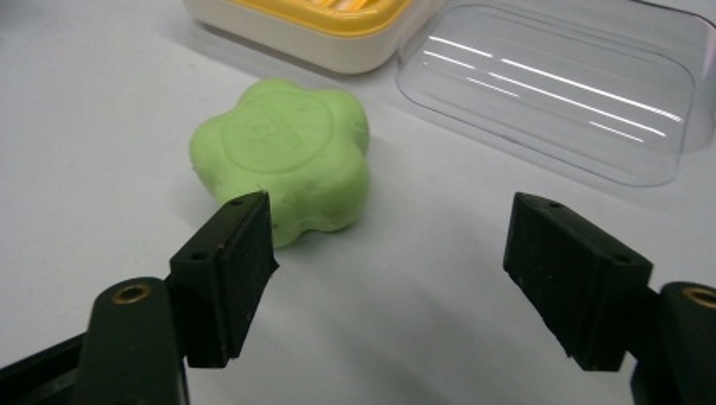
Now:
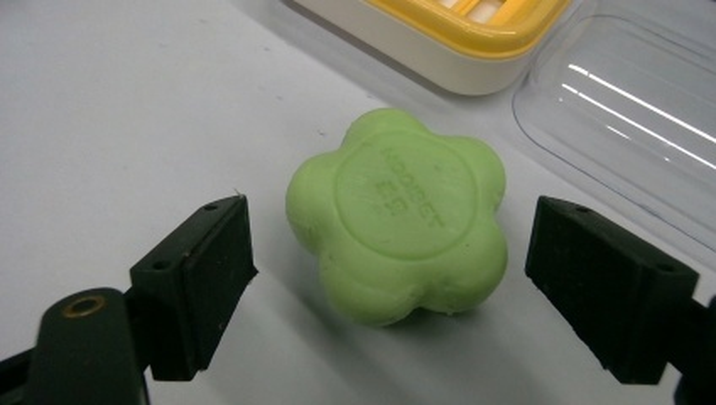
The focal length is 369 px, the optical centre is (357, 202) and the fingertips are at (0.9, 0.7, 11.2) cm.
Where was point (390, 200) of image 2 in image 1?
[264, 135]
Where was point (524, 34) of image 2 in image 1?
[382, 12]
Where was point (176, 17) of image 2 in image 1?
[115, 51]
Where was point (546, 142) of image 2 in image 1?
[422, 100]
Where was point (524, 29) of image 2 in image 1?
[378, 8]
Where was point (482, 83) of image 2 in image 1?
[361, 60]
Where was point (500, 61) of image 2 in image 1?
[367, 37]
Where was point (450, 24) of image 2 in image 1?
[319, 15]
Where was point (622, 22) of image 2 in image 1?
[485, 8]
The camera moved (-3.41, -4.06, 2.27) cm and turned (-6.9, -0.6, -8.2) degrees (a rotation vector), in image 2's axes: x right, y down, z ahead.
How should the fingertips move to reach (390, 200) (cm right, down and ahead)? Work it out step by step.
In image 1: (264, 135)
Lens distortion: small
Without the rotation = (264, 135) rotated by (6.9, 0.6, 8.2) degrees = (279, 75)
Parallax in y = 75 - 200 = -125 px
Pixels from centre = 75 - 202 = -127 px
Depth = (focal length * move down - pixels from centre * move ahead) / parallax = (369 * (-4.06) - (-127) * 2.27) / (-125) = (-1498.14 - (-288.29)) / (-125) = -1209.85 / (-125) = 9.7 cm
Right of the camera = (x - centre x) * depth / focal length = (390 - 357) * 9.7 / 369 = 0.9 cm
Down from the camera = (y - centre y) * depth / focal length = (200 - 202) * 9.7 / 369 = -0.1 cm
From the fingertips = (right, down, depth) - fingertips = (0.9, -0.1, 9.7) - (0.9, 0.7, 11.2) = (0.0, -0.8, -1.5) cm
Would the fingertips close on that exact spot? maybe
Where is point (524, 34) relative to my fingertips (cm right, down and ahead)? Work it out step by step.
In image 1: (382, 12)
Lens distortion: small
Without the rotation = (382, 12) rotated by (6.9, 0.6, 8.2) degrees = (420, -42)
Parallax in x = 420 - 524 = -104 px
Pixels from centre = 420 - 357 = 63 px
Depth = (focal length * move right - pixels from centre * move ahead) / parallax = (369 * (-3.41) - 63 * 2.27) / (-104) = (-1258.29 - 143.01) / (-104) = -1401.3 / (-104) = 13.5 cm
Right of the camera = (x - centre x) * depth / focal length = (524 - 357) * 13.5 / 369 = 6.1 cm
Down from the camera = (y - centre y) * depth / focal length = (34 - 202) * 13.5 / 369 = -6.1 cm
From the fingertips = (right, down, depth) - fingertips = (6.1, -6.1, 13.5) - (0.9, 0.7, 11.2) = (5.2, -6.8, 2.3) cm
Would the fingertips close on that exact spot? no
